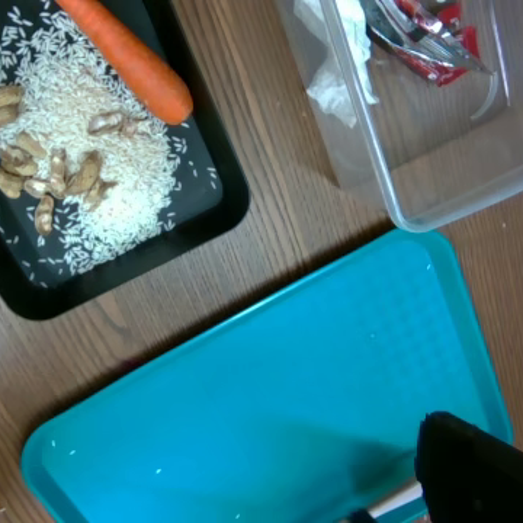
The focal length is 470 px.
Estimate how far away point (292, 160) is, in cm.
36.8
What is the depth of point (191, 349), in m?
0.40
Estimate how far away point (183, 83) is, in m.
0.32
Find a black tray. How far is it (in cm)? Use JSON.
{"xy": [42, 291], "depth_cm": 36.0}
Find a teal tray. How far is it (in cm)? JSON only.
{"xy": [256, 429], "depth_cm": 43.2}
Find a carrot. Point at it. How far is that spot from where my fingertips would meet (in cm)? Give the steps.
Where the fingertips would meet: at (190, 430), depth ≈ 9.5 cm
Carrot: at (153, 80), depth ≈ 31.0 cm
Forward = object depth - fingertip depth = 31.0 - 9.5 = 21.5 cm
Right of the fingertips ≈ -2.7 cm
Down from the fingertips ≈ -15.4 cm
Total distance = √(forward² + right² + down²) = √(21.5² + (-2.7)² + (-15.4)²) = 26.6 cm
